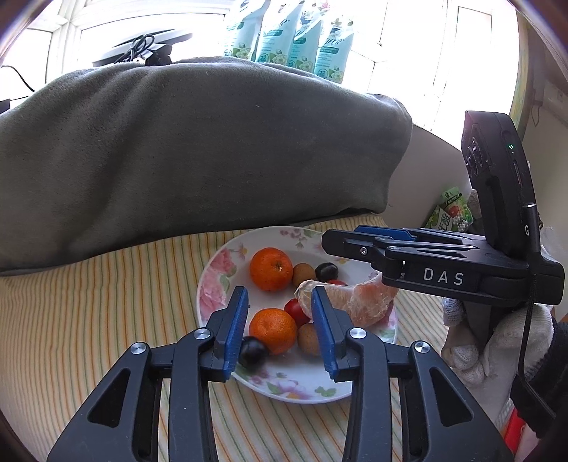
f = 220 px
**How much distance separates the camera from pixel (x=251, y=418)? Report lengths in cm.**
Close to 11.5 centimeters.

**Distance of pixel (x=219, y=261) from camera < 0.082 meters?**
no

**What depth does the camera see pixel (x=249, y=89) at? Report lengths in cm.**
The depth is 16.1 centimeters.

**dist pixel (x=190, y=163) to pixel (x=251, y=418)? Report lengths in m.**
Close to 0.219 meters.

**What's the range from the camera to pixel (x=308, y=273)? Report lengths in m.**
Estimated at 0.205 meters.

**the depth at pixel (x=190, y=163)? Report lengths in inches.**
7.2 inches or so.

